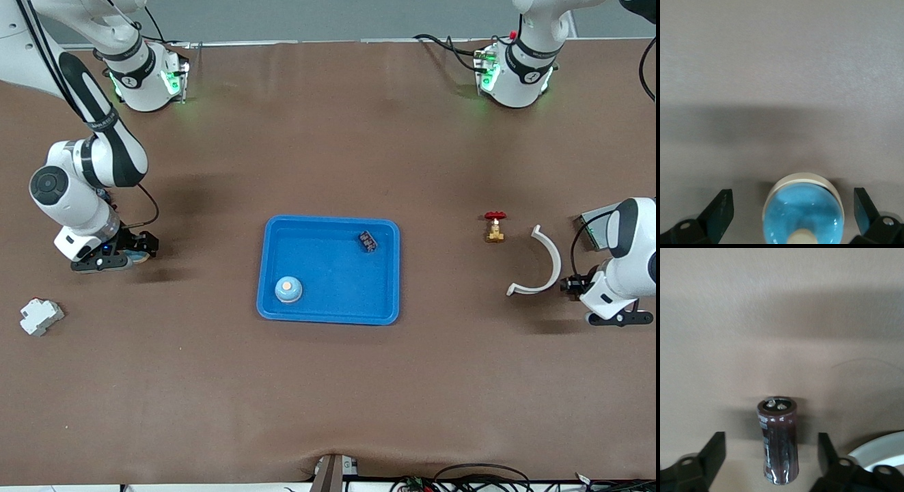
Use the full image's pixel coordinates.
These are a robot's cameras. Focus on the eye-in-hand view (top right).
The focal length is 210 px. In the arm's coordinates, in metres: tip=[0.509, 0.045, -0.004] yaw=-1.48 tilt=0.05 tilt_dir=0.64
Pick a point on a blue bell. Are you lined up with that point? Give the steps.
Blue bell: pixel (803, 211)
Where the gripper would land: (793, 192)
Error right in the picture ≈ 0.009 m
Error up in the picture ≈ 0.001 m
Picture right, in the arm's axes = (cos(yaw), sin(yaw)) = (cos(-1.48), sin(-1.48)) = (0.091, -0.996)
Picture up, in the arm's axes = (-sin(yaw), cos(yaw)) = (0.996, 0.091)
Move = error right × picture right + error up × picture up = 0.009 × (0.091, -0.996) + 0.001 × (0.996, 0.091) = (0.002, -0.009) m
Target = tip + move = (0.509, 0.045) + (0.002, -0.009) = (0.511, 0.036) m
Distance to move = √(0.002² + (-0.009)²) = 0.009 m
Lined up (within 0.02 m)? 0.009 < 0.02, so yes
